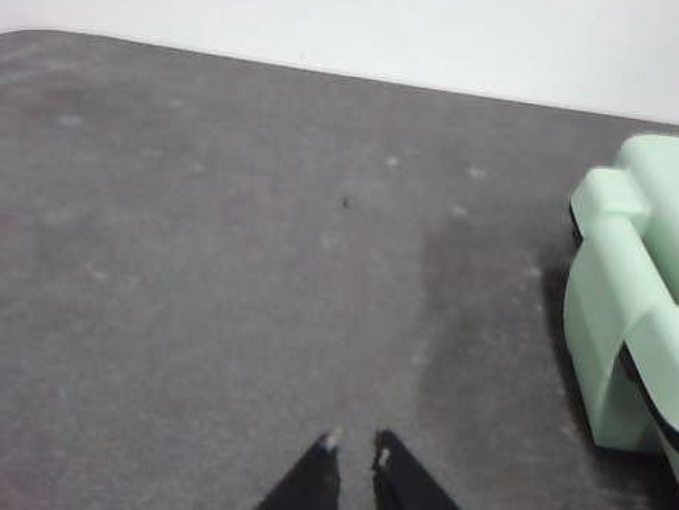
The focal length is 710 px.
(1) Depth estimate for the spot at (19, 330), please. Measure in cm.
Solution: Around 32.0 centimeters.
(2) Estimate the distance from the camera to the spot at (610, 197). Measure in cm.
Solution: The depth is 32.6 centimeters.
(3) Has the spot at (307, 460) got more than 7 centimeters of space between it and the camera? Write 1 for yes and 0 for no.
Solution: 1
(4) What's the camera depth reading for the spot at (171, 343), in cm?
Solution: The spot at (171, 343) sits about 32.4 centimeters away.
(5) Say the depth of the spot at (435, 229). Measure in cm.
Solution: That's 44.8 centimeters.
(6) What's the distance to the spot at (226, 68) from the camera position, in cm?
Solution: Around 68.4 centimeters.
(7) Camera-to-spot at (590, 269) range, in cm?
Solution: Roughly 31.3 centimeters from the viewpoint.
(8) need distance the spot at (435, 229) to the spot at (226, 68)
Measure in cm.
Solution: It comes to 33.1 centimeters.
